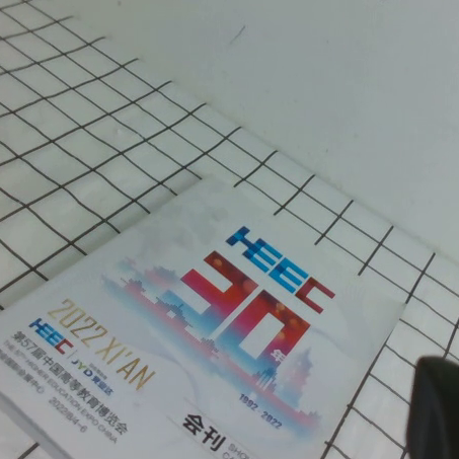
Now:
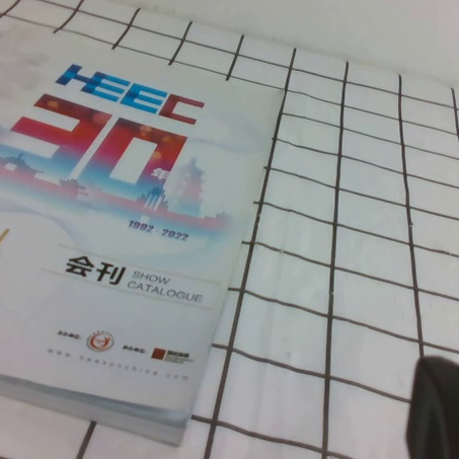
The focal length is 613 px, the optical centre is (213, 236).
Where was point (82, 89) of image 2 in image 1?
[243, 253]
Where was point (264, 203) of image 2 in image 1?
[353, 408]
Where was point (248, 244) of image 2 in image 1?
[326, 444]
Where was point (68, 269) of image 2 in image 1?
[185, 423]
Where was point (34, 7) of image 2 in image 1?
[231, 152]
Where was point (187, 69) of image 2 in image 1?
[333, 249]
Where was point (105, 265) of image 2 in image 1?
[212, 430]
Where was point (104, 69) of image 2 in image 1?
[266, 237]
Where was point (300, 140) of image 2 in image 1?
[405, 352]
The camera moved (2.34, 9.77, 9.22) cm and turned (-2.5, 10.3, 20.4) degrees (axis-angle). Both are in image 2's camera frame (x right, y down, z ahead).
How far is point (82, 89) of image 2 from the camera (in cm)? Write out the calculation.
Match in image 1: (243, 253)
Lens distortion: small
Corrected for the turn = (243, 253) rotated by (2.5, -10.3, -20.4) degrees = (134, 235)
Parallax in y = 235 - 89 = 146 px
Pixels from centre = 235 - 236 = -1 px
Depth = (focal length * move down - pixels from centre * move ahead) / parallax = (613 * 9.77 - (-1) * 9.22) / 146 = (5989.01 - (-9.22)) / 146 = 5998.23 / 146 = 41.1 cm
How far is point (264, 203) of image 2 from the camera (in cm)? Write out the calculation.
Match in image 1: (353, 408)
Lens distortion: small
Corrected for the turn = (353, 408) rotated by (2.5, -10.3, -20.4) degrees = (286, 337)
Parallax in y = 337 - 203 = 134 px
Pixels from centre = 337 - 236 = 101 px
Depth = (focal length * move down - pixels from centre * move ahead) / parallax = (613 * 9.77 - 101 * 9.22) / 134 = (5989.01 - 931.22) / 134 = 5057.79 / 134 = 37.7 cm
